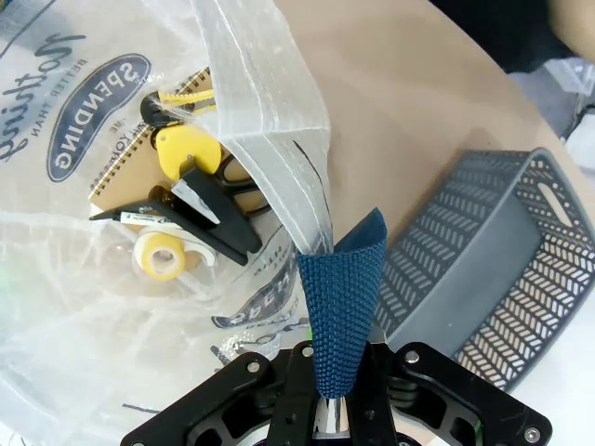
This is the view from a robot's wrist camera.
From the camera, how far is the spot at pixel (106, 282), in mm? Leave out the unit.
313
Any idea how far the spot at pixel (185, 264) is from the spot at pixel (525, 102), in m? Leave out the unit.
0.478
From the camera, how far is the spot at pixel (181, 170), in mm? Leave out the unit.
276
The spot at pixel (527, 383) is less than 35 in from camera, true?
Yes.
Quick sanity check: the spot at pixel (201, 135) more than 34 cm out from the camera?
No.
